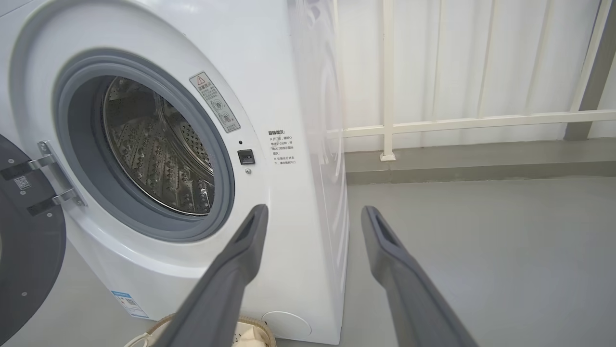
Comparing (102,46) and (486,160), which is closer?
(102,46)

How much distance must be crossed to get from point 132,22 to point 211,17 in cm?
11.4

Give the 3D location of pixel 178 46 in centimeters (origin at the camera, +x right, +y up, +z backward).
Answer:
(-15.3, 15.0, -27.4)

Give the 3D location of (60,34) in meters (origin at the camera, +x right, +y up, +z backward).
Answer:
(-0.329, 0.185, -0.292)

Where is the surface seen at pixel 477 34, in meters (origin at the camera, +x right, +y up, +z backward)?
(0.634, 0.516, -0.850)

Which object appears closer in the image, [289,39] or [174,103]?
[289,39]

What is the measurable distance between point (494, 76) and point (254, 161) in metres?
1.056

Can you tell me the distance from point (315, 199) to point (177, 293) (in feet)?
1.331

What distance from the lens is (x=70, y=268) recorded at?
0.869m

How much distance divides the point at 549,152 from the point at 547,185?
160mm

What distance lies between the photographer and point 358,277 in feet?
2.112

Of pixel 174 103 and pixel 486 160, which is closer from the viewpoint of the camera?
pixel 174 103

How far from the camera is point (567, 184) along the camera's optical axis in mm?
862

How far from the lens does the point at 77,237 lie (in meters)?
0.484

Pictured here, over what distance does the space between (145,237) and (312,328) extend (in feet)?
1.238

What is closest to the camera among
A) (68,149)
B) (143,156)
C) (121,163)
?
(68,149)

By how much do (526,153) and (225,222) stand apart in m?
1.209

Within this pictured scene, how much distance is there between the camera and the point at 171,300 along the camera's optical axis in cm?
52.0

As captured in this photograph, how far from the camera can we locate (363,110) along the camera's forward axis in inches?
40.61

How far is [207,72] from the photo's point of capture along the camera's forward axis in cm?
28.3

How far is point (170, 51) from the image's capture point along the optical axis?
0.917 ft

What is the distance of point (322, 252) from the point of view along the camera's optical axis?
36.0cm

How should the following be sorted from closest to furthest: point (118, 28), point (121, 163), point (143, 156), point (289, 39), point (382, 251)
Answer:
point (382, 251) < point (289, 39) < point (118, 28) < point (121, 163) < point (143, 156)
